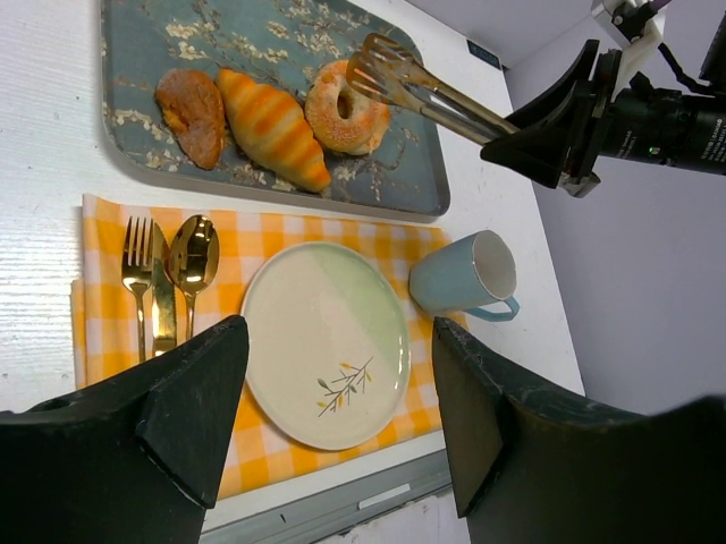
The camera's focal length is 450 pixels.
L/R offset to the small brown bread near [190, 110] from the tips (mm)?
Roughly 149 mm to the left.
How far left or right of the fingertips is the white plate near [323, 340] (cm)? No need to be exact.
Should be 3 cm to the left.
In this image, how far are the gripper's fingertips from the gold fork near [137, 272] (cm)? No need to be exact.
I estimate 27 cm.
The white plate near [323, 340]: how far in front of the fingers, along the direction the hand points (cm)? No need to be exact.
Estimated 16 cm.
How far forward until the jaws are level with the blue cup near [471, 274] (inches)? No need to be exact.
The blue cup near [471, 274] is 9 in ahead.
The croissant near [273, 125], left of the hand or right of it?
Hmm, left.
